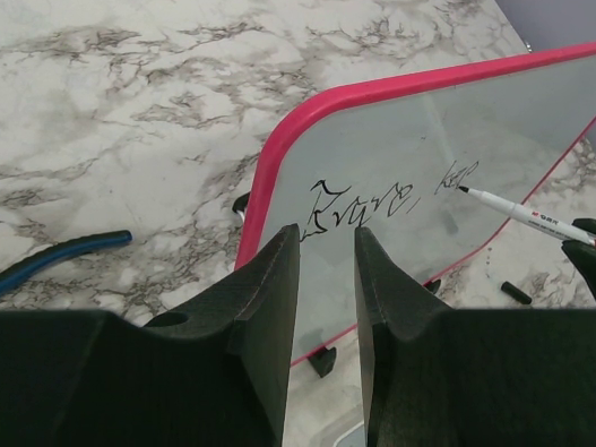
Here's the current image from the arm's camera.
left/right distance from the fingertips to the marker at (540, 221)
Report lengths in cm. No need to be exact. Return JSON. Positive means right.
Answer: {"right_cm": 12}
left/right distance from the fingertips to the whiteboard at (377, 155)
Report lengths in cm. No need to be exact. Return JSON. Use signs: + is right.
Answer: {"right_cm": 2}
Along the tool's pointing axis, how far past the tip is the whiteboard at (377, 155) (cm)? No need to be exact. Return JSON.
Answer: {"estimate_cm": 4}
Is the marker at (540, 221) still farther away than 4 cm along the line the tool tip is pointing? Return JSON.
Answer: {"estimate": true}
